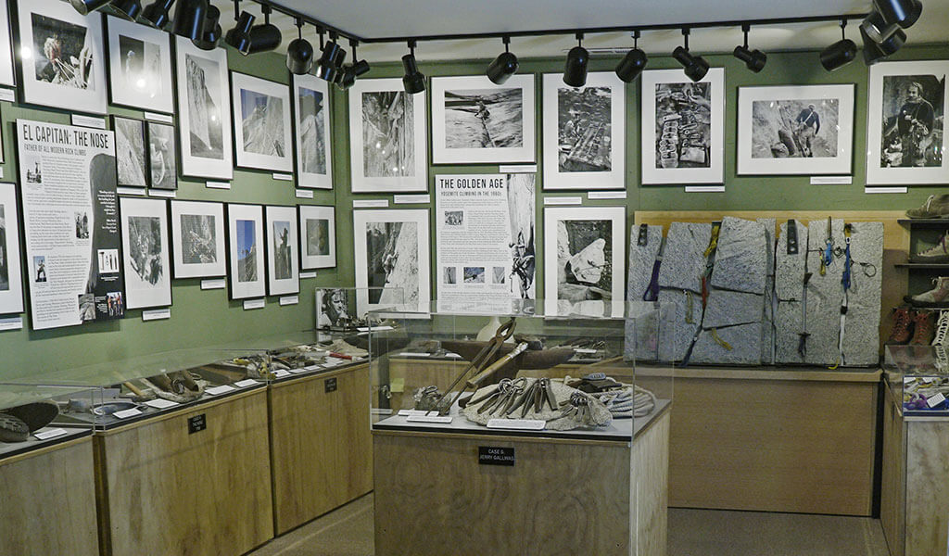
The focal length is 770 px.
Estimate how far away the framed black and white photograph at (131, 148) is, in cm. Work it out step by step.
Opposite edges: (127, 117), (133, 187)
Actual size ≈ 37.6 cm
Size in pixels = √((133 - 127)² + (187 - 117)²) = 70 px
Depth = focal length · actual size / size in pixels = 770 · 37.6 / 70 = 413.6 cm
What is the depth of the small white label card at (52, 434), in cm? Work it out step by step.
Opposite edges: (33, 436), (67, 431)
Actual size ≈ 13.7 cm
Size in pixels = √((67 - 33)² + (436 - 431)²) = 34 px
Depth = focal length · actual size / size in pixels = 770 · 13.7 / 34 = 310.3 cm
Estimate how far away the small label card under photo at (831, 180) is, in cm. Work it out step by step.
Opposite edges: (809, 180), (852, 180)
Actual size ≈ 30.1 cm
Size in pixels = 852 - 809 = 43 px
Depth = focal length · actual size / size in pixels = 770 · 30.1 / 43 = 539.0 cm
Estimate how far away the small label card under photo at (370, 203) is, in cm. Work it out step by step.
Opposite edges: (352, 204), (389, 203)
Actual size ≈ 28.8 cm
Size in pixels = √((389 - 352)² + (204 - 203)²) = 37 px
Depth = focal length · actual size / size in pixels = 770 · 28.8 / 37 = 599.4 cm
